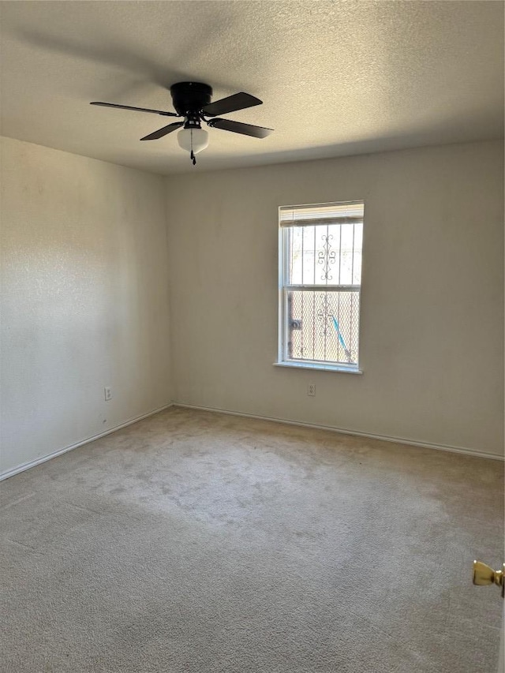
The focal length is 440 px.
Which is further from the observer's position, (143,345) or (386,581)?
(143,345)

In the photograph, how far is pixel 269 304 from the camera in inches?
166

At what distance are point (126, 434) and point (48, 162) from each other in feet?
7.80

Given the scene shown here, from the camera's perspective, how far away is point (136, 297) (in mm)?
4328

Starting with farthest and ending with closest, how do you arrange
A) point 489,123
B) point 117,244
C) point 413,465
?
point 117,244 → point 413,465 → point 489,123

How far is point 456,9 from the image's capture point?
155cm

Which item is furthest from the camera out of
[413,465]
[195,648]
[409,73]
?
[413,465]

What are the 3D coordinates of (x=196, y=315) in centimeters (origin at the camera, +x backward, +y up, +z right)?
(-462, 23, -60)

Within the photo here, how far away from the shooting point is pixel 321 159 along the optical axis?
3787 millimetres

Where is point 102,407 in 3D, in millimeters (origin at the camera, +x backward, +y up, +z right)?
(-4016, -653, -1376)

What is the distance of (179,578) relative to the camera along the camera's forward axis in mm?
2133

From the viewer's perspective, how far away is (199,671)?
1.65 meters

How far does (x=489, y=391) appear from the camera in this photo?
11.2 feet

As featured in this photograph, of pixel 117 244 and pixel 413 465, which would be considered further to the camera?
pixel 117 244

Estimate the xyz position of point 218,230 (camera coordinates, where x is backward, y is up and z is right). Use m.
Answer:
(-4.34, 1.05, -0.33)

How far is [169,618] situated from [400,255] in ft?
9.88

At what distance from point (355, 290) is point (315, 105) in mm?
1742

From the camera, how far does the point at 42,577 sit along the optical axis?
215 centimetres

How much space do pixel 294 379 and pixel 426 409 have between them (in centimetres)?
120

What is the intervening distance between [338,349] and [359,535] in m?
1.86

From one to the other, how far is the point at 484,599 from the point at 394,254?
2.50 metres

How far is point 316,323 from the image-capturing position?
409cm

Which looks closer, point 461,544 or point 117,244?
point 461,544
